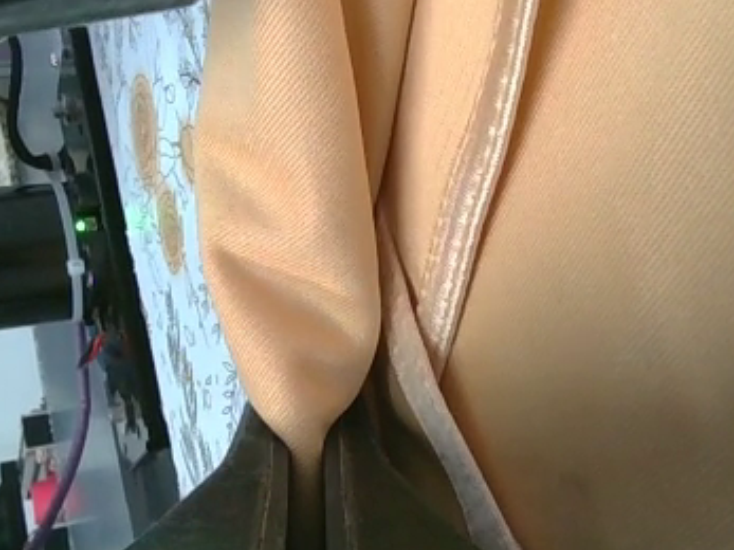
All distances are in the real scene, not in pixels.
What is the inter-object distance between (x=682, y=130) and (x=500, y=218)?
0.104ft

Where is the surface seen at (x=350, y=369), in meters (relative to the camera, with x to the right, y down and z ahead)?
(-0.003, 0.014, 0.122)

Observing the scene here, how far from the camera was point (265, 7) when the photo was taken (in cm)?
10.8

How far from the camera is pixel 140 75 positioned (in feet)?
0.92

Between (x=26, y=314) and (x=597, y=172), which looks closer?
(x=597, y=172)

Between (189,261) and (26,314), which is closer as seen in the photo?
(189,261)

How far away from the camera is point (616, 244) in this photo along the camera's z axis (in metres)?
0.09

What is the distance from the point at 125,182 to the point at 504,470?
24.2cm

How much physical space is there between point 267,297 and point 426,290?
0.077 ft

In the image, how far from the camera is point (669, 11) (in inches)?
3.30

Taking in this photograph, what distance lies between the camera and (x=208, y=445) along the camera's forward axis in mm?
256

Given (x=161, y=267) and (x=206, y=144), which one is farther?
(x=161, y=267)

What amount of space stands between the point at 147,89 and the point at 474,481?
0.653ft

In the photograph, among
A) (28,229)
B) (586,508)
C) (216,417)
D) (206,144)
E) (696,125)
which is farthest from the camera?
(28,229)

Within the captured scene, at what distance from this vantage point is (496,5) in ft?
0.34

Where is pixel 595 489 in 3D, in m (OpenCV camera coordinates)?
(0.027, 0.026, 0.101)

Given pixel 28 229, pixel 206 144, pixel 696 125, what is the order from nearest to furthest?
pixel 696 125
pixel 206 144
pixel 28 229

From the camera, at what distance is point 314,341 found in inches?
4.71

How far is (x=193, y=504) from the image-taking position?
0.09 m

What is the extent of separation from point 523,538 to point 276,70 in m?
0.07

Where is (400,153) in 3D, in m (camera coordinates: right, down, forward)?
(0.005, -0.018, 0.127)

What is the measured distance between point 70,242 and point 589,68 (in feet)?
0.96

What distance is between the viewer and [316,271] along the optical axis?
0.389 ft
